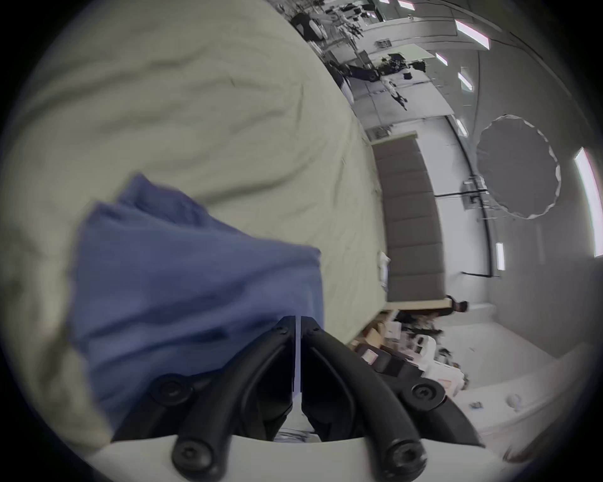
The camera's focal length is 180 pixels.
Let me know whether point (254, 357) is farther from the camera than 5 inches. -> No
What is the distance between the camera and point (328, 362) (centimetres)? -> Approx. 6.4 centimetres
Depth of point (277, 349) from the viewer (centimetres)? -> Approx. 7.5 centimetres
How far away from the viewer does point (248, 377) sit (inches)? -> Approx. 2.2 inches
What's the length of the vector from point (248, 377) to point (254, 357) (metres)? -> Approx. 0.010 metres
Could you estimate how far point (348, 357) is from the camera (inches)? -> Approx. 2.5 inches
